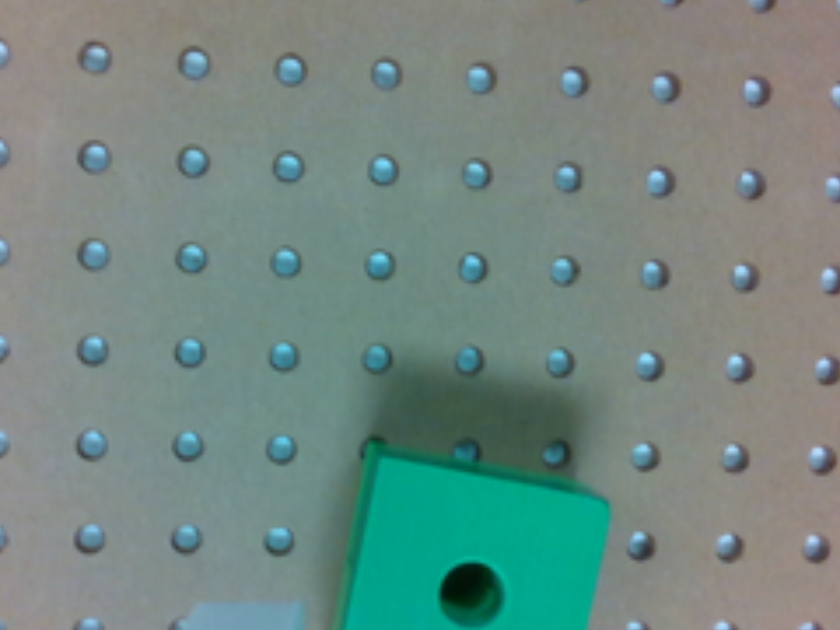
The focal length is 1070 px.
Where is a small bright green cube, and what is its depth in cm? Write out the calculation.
Pixel: (470, 561)
Edge pixels: (348, 566), (589, 611)
Span in the image = sqrt((589 - 348)**2 + (611 - 566)**2) = 245 px
Physical span ~ 6.2 cm
Distance from the camera = focal length * physical span / span in the image = 1070 * 6.2 / 245 = 27.1 cm
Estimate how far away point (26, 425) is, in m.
0.28
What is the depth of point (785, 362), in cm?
30.2
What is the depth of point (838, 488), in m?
0.31
